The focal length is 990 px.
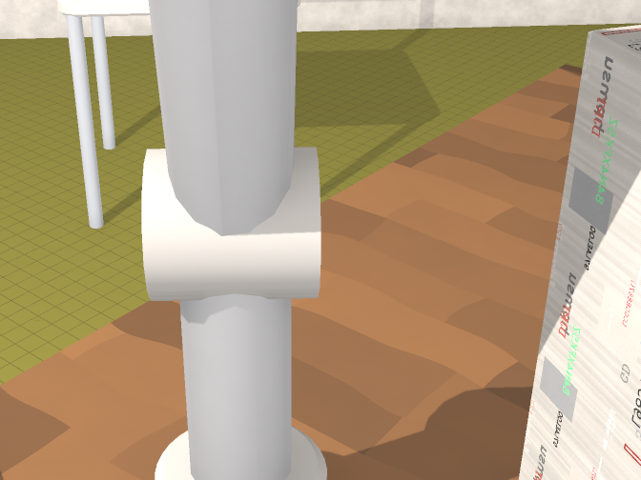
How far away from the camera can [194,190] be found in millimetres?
312

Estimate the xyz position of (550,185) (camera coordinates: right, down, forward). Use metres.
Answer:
(0.165, -0.039, 0.715)

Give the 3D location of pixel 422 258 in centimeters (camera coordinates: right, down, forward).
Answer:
(6.4, 1.2, 62.2)

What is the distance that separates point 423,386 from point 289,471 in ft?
0.418

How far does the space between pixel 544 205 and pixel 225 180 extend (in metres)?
0.425

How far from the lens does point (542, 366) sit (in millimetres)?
390

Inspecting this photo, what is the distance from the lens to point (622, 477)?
1.152 ft

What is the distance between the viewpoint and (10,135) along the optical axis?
2.349 meters

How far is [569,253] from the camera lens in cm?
35.9

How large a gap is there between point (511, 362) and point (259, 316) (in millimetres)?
222

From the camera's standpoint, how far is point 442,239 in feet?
2.112

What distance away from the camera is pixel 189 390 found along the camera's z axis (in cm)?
37.5

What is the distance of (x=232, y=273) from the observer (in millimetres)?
330

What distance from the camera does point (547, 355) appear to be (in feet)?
1.262

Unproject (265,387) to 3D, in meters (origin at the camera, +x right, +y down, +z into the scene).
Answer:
(-0.020, 0.054, 0.365)
